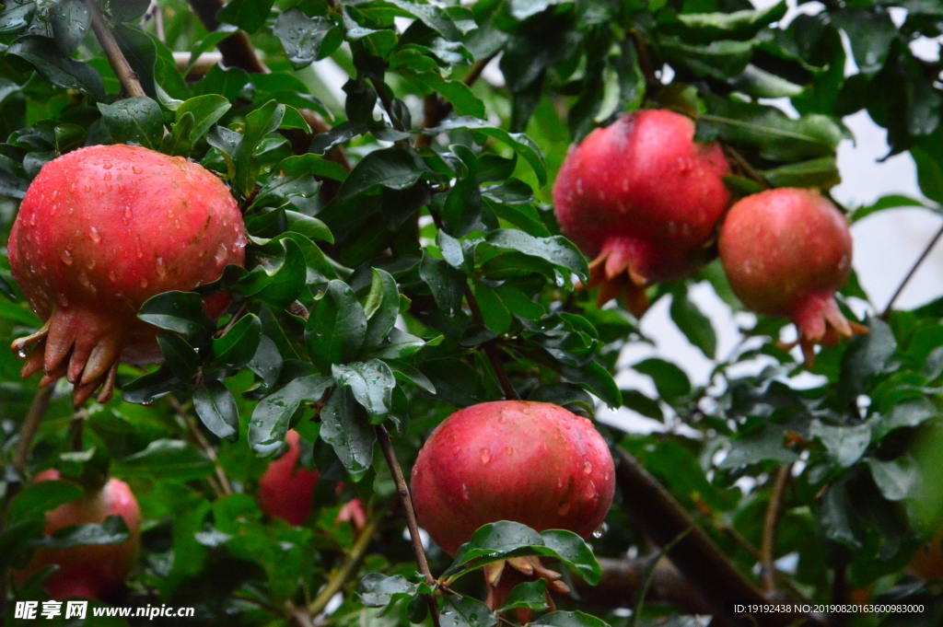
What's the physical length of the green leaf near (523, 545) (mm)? 54 mm
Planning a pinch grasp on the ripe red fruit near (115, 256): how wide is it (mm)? 90 mm
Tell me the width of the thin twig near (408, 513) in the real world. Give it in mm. 3 mm
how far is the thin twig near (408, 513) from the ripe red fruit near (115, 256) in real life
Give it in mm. 157 mm
